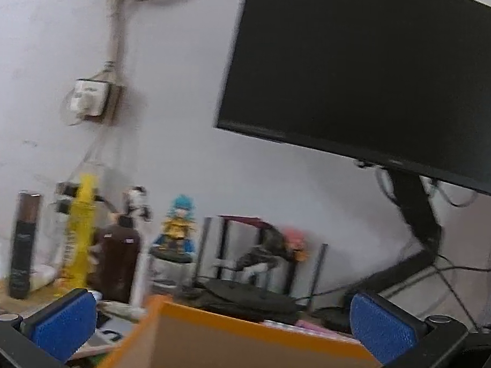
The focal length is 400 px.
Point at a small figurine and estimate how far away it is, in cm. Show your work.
Location: (176, 239)
Endpoints: (171, 252), (192, 203)
Size in the image = √((192 − 171)² + (252 − 203)²) = 53 px
Physical size ≈ 8.7 cm
Depth = focal length × physical size ÷ size in the image = 400 × 8.7 ÷ 53 = 65.7 cm
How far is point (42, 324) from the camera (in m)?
0.101
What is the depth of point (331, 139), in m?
0.598
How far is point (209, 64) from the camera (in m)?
0.875
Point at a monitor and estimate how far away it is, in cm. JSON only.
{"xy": [370, 65], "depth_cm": 58.5}
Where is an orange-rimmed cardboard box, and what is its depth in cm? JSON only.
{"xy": [185, 354], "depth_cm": 37.3}
